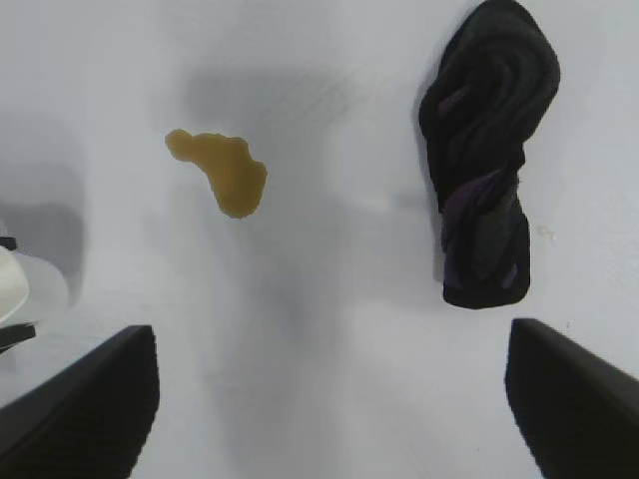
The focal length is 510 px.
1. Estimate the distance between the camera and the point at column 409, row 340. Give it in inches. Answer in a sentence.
The range from the camera to the point at column 409, row 340 is 10.4 inches.
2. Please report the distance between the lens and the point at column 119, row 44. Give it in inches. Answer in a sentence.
The scene depth at the point at column 119, row 44 is 13.0 inches.
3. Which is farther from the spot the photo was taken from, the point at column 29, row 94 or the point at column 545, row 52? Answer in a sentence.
Between the point at column 545, row 52 and the point at column 29, row 94, the one that lies farther from the camera is the point at column 29, row 94.
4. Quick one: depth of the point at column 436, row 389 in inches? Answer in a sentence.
From the lens, the point at column 436, row 389 is about 10.2 inches away.
